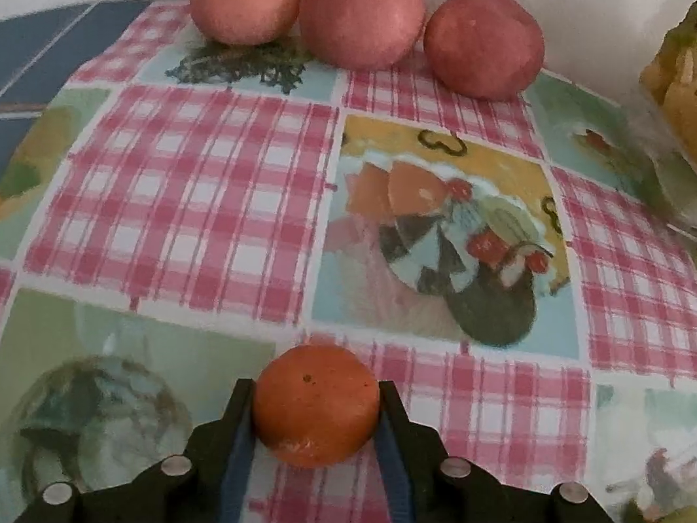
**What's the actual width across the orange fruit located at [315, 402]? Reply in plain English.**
roughly 3.2 cm

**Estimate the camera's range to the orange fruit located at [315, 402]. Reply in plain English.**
It's roughly 9.3 cm from the lens.

